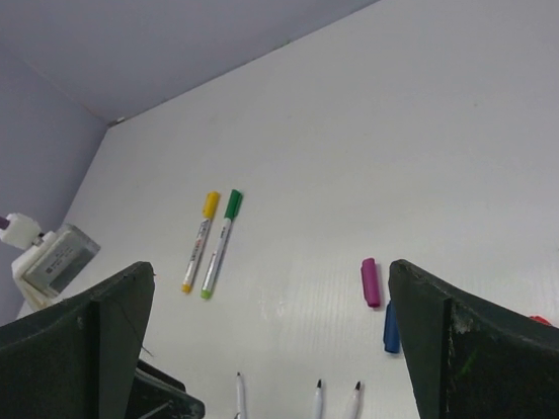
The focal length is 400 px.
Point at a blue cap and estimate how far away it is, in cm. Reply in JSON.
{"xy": [389, 332], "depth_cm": 30.6}
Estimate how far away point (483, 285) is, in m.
0.29
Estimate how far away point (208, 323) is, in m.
0.43
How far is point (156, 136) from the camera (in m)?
0.75
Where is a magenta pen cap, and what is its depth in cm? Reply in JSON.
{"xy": [369, 267], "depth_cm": 34.3}
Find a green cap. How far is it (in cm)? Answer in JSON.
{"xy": [236, 196], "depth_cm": 50.1}
